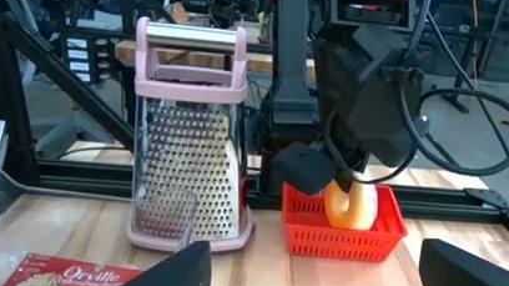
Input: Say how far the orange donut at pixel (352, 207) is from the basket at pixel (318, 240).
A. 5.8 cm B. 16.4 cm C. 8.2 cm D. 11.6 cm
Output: A. 5.8 cm
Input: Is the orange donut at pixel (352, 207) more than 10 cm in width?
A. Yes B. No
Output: B. No
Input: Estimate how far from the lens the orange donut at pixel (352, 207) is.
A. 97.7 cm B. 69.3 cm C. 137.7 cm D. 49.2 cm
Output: D. 49.2 cm
